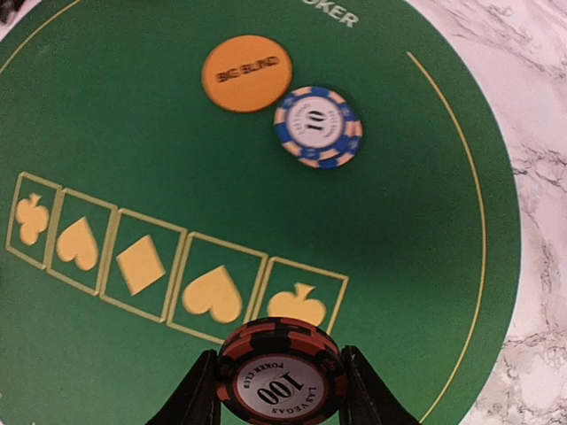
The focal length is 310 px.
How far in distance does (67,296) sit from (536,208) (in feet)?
1.07

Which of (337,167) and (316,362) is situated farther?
(337,167)

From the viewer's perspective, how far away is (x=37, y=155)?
0.524 feet

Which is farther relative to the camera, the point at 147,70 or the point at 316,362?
the point at 147,70

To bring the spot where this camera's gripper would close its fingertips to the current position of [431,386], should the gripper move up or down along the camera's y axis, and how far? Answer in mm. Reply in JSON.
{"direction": "down", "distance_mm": 63}

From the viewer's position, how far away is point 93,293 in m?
0.16

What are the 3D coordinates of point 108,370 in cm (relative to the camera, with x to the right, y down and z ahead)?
(-10.8, 10.3, 15.7)

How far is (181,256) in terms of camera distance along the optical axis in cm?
15.9

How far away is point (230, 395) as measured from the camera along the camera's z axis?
0.268ft

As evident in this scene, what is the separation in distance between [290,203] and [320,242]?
0.086 feet

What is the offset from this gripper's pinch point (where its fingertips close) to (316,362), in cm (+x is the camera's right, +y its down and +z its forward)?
(1.1, -0.8, -1.3)

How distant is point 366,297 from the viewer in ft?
0.52

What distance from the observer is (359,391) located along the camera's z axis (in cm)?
6.9

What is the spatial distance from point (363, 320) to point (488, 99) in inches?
6.65

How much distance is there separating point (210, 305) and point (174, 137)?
0.09m

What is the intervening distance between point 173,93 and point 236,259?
10.2cm

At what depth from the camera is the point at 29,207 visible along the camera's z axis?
15.9 centimetres

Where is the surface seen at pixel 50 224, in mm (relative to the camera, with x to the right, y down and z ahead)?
(-145, 9, 159)

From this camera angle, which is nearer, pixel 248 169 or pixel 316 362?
pixel 316 362

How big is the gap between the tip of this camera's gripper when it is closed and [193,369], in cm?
3.0

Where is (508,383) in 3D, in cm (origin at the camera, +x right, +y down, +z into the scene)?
(17.8, 13.4, 16.1)

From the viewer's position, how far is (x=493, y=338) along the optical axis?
6.30 inches

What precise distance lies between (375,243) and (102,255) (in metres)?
0.16

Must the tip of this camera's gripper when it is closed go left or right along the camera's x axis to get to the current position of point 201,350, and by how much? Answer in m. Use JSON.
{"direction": "left", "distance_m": 0.044}

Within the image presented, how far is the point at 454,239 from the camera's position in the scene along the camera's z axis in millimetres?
161
